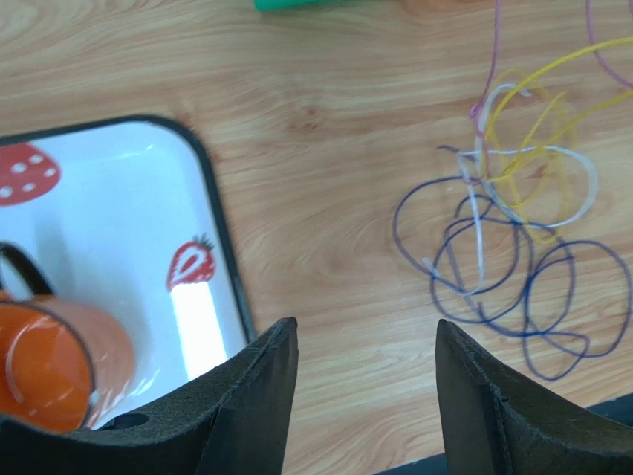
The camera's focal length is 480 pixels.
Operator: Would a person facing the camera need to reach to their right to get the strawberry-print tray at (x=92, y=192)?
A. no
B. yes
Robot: B
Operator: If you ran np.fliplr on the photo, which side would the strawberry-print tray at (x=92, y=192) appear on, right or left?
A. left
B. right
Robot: B
